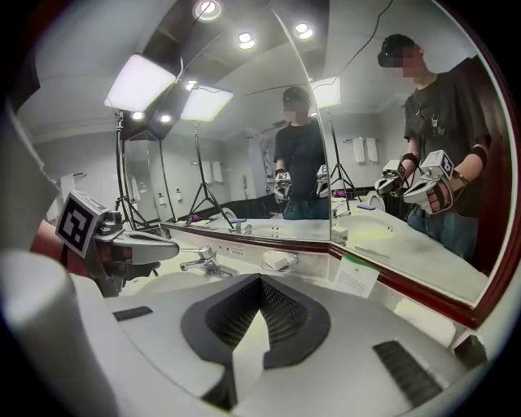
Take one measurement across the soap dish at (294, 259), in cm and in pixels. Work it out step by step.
Actual span ~ 10.4 cm
Edge pixels: (262, 259), (296, 263)
Span in the image = sqrt((296 - 262)**2 + (263 - 259)**2) = 34 px
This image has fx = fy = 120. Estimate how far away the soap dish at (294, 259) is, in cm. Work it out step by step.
Depth = focal length * actual span / span in the image = 120 * 10.4 / 34 = 36.7 cm
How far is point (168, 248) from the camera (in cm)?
16.5
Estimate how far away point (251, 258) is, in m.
0.474
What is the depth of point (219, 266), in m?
0.493
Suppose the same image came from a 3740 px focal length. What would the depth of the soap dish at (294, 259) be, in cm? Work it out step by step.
Depth = focal length * actual span / span in the image = 3740 * 10.4 / 34 = 1144.0 cm
